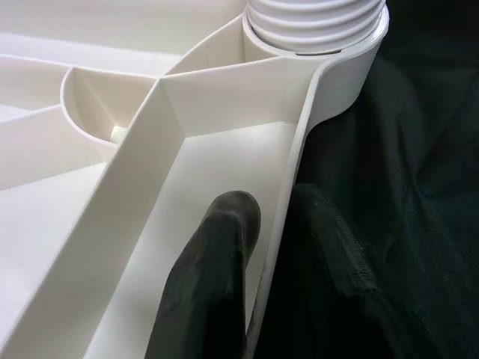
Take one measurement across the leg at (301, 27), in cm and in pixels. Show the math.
Actual span ~ 4.4 cm
Endpoints: (251, 27), (373, 27)
Span in the image = 373 - 251 = 122 px
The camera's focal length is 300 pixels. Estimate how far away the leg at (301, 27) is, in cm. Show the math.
Depth = focal length * actual span / span in the image = 300 * 4.4 / 122 = 10.8 cm
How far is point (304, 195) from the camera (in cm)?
8.4
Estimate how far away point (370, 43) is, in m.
0.109
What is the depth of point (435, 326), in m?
0.090
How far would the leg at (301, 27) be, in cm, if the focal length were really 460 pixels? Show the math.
Depth = focal length * actual span / span in the image = 460 * 4.4 / 122 = 16.6 cm
